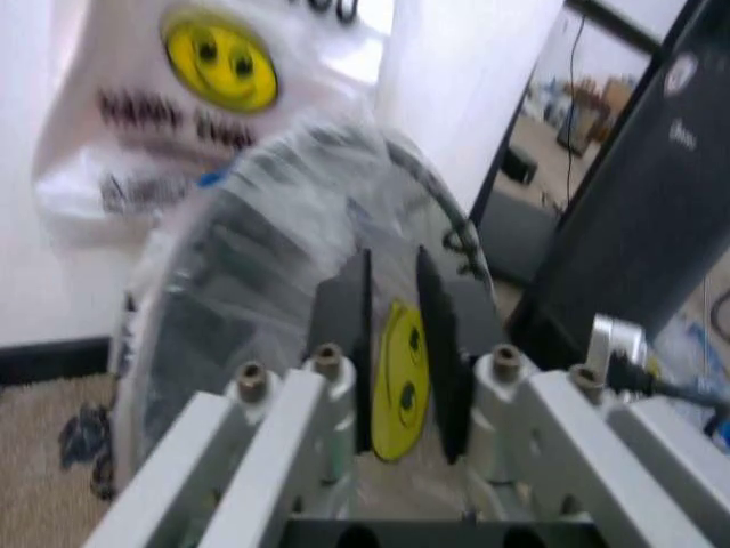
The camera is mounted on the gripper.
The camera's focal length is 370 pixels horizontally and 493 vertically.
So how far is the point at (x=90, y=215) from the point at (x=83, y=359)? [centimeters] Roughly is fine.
22 cm
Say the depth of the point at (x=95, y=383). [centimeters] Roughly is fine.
52 cm
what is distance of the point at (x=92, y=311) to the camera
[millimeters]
478 mm
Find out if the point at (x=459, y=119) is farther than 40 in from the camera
no
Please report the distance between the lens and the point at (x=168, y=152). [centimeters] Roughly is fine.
40 cm
